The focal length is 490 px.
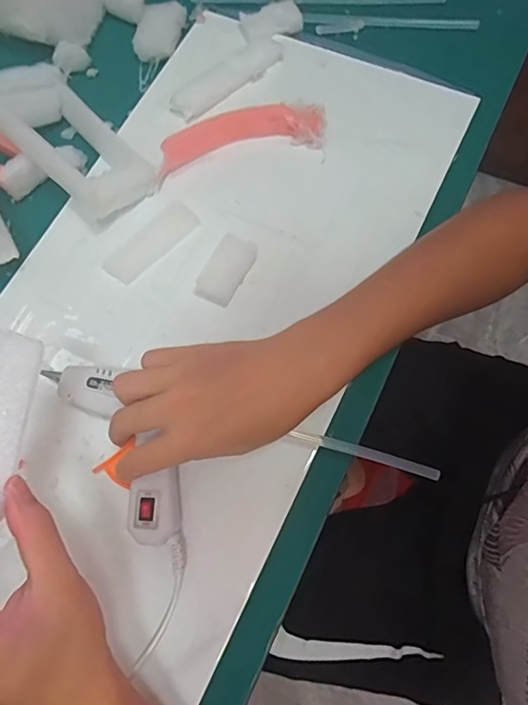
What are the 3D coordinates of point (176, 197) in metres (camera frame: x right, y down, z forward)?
(-0.079, -0.140, 0.444)

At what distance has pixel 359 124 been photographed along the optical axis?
0.46 meters

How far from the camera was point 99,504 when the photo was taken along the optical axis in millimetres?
369

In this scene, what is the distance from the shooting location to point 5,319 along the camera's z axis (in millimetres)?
416

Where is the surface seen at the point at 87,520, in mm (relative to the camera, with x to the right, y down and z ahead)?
(-130, 124, 364)

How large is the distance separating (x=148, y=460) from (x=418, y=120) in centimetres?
39.1

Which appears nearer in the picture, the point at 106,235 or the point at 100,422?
the point at 100,422

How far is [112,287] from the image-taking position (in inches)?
16.70

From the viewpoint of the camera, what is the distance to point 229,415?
299 mm

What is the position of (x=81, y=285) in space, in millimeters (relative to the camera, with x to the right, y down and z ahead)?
(-158, -58, 426)

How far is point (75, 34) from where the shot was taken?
50.5cm

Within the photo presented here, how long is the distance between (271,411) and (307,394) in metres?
0.03

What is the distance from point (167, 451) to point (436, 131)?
37.8cm

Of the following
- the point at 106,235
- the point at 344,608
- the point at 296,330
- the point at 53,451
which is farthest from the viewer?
the point at 344,608

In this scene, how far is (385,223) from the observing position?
432 millimetres

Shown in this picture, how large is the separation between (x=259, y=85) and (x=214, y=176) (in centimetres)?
11.6

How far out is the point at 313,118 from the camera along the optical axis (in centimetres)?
43.8

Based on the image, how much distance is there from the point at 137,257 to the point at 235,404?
197 mm

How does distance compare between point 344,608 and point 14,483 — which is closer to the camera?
point 14,483

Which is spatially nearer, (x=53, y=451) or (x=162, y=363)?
(x=162, y=363)

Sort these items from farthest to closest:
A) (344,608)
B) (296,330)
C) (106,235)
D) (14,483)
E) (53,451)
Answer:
(344,608), (106,235), (53,451), (296,330), (14,483)

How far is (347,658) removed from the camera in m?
0.47

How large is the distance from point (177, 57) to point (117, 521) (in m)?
0.45
